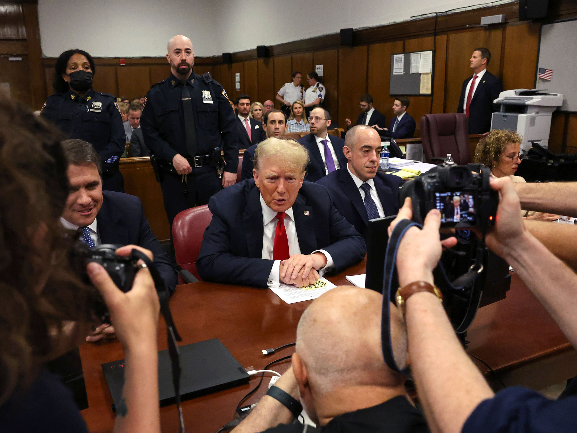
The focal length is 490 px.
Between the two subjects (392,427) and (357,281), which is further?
(357,281)

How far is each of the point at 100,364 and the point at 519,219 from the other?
3.99 ft

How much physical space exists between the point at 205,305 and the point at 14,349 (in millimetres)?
1215

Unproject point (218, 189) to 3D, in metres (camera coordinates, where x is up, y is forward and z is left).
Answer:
(0.23, 4.21, 0.60)

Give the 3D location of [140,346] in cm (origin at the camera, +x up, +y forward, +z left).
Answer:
(-22, 82, 25)

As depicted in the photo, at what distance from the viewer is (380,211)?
11.0 feet

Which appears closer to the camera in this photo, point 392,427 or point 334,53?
point 392,427

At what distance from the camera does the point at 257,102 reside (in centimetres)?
949

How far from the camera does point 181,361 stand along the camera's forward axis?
1425mm

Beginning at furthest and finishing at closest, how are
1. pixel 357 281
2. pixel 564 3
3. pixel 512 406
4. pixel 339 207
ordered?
1. pixel 564 3
2. pixel 339 207
3. pixel 357 281
4. pixel 512 406

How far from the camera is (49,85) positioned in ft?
35.2

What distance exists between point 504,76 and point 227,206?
5.41 metres

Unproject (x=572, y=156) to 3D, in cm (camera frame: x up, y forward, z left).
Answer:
(59, 473, -278)

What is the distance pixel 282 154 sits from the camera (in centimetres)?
231

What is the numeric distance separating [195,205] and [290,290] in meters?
2.49

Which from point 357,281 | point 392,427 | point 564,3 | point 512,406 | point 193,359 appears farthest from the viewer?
point 564,3

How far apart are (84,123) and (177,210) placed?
1.01 metres

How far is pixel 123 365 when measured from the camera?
54.9 inches

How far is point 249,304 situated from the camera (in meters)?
1.84

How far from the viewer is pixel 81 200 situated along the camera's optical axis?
80.8 inches

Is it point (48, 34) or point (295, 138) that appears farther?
point (48, 34)

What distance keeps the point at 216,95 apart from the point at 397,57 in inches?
181

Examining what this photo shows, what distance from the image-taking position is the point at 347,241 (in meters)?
2.29
